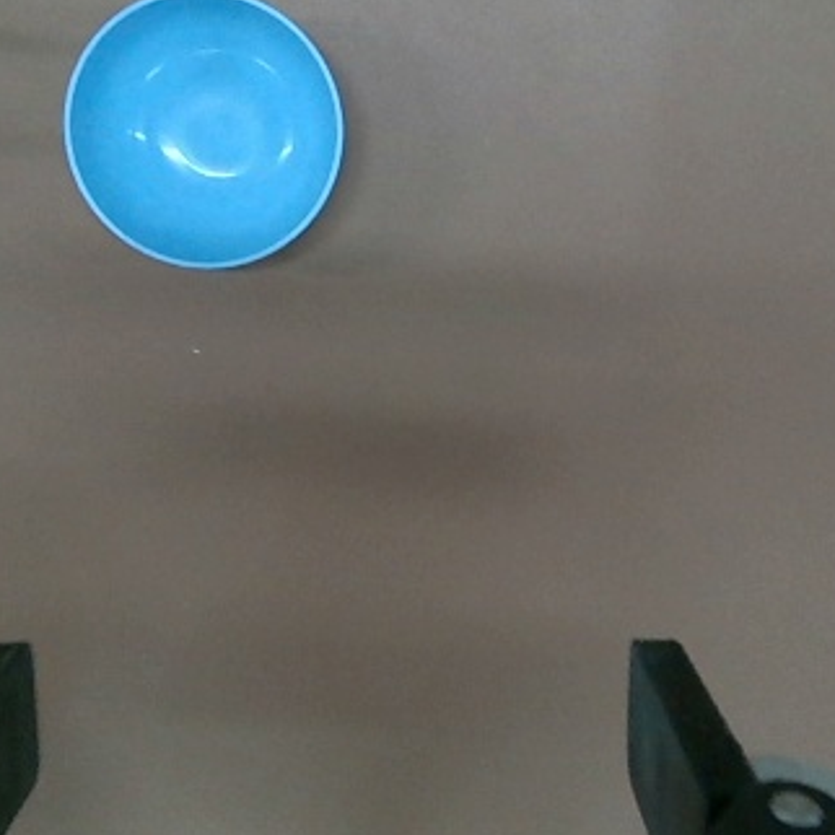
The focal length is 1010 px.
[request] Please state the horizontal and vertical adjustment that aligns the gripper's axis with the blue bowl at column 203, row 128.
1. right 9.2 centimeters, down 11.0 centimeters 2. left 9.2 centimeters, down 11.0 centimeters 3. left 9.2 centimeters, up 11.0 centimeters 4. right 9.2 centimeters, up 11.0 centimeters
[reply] 3.
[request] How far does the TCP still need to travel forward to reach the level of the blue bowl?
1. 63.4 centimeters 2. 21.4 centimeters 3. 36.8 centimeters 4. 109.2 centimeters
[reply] 3.
